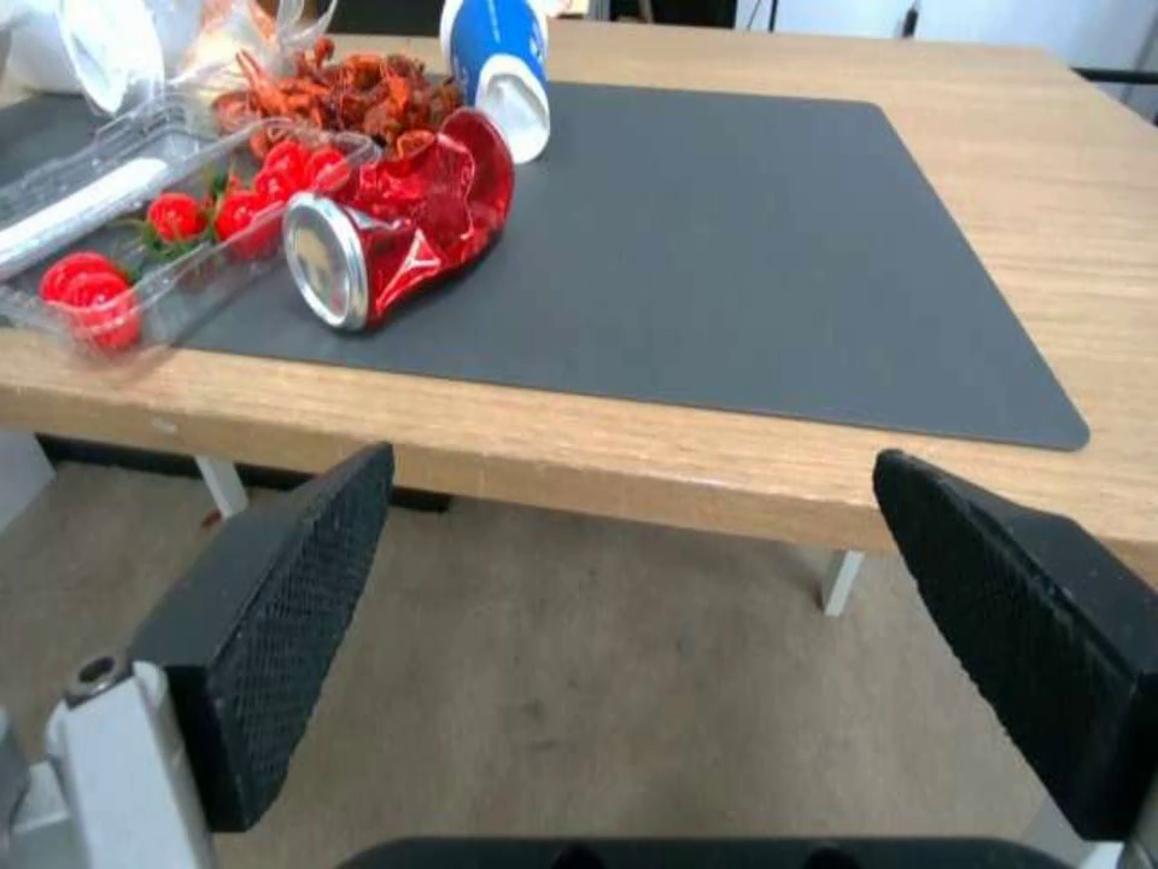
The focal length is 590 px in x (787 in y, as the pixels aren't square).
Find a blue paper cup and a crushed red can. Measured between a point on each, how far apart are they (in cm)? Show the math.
Blue paper cup: pixel (492, 40), depth: about 41.4 cm
Crushed red can: pixel (420, 213), depth: about 29.5 cm
Difference in the image plane: about 12.9 cm
Depth difference = 41.4 - 29.5 = 11.9 cm
Total distance = sqrt(difference in the image plane^2 + depth difference^2) = sqrt(12.9^2 + 11.9^2) = 17.6 cm
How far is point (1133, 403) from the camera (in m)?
0.247
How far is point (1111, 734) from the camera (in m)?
0.068
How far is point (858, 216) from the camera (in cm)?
36.8
